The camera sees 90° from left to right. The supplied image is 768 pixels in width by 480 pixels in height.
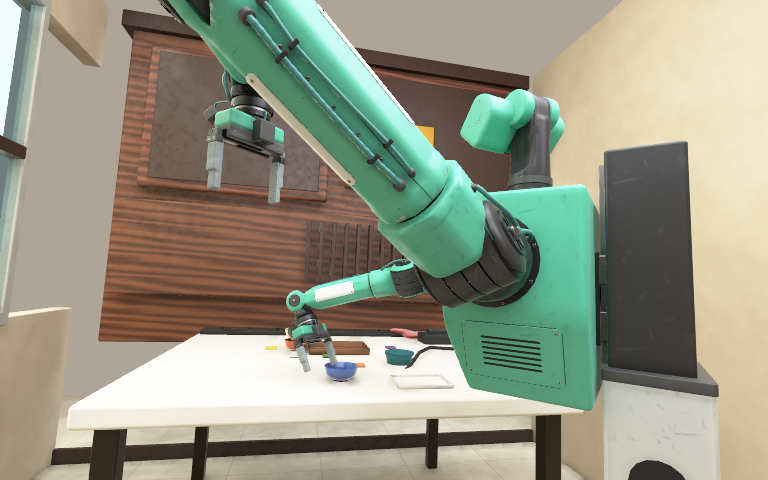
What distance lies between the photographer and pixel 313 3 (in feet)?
1.099

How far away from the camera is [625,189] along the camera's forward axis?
0.553 m

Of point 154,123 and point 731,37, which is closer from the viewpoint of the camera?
point 731,37

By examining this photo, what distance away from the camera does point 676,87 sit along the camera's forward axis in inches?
71.37

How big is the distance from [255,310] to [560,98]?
8.005 ft

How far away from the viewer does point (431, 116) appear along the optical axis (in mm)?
2563

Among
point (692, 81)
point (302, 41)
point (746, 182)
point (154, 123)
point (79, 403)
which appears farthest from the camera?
point (154, 123)

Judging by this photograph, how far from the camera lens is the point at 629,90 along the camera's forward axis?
208.1 centimetres

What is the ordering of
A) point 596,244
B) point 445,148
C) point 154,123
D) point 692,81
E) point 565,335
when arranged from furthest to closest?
point 445,148 → point 154,123 → point 692,81 → point 596,244 → point 565,335

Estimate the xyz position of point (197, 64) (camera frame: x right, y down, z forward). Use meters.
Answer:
(-1.098, -1.033, 2.280)

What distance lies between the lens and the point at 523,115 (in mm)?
672

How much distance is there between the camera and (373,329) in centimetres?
233.1

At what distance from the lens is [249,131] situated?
0.639 metres

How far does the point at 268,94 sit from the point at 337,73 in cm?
6.5

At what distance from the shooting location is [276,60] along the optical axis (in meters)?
0.311

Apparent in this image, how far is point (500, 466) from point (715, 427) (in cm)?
220.4

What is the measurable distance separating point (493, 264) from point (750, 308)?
5.407ft

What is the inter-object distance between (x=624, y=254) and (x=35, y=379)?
2.603m

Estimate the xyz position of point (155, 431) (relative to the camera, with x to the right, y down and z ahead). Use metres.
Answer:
(-1.543, 1.293, 2.616)

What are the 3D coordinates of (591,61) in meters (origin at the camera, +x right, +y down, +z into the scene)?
(1.275, -1.097, 2.380)

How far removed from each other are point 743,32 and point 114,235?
10.089 feet

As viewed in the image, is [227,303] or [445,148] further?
[445,148]

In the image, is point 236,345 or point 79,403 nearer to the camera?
point 79,403
